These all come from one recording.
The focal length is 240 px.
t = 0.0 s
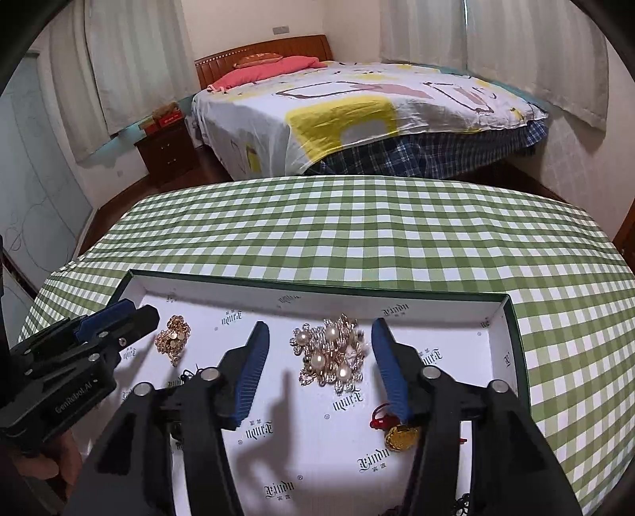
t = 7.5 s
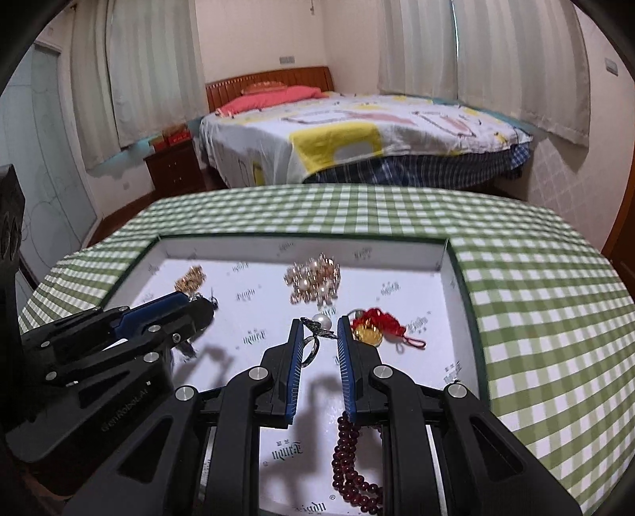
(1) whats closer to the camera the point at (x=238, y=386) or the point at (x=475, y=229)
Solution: point at (x=238, y=386)
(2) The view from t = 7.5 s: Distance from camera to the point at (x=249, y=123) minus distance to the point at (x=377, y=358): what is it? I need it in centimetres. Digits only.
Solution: 56.4
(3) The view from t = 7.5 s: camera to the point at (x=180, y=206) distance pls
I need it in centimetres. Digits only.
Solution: 46.0
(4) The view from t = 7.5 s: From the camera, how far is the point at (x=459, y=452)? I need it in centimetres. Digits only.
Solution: 4.2
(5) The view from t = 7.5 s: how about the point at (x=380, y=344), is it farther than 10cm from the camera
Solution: yes
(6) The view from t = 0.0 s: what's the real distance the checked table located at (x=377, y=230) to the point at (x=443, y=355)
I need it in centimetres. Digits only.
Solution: 14.6
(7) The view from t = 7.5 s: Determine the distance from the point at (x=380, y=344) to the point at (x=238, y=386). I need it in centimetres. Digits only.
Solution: 12.0
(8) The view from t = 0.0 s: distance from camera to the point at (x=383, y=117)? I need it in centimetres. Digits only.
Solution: 38.6
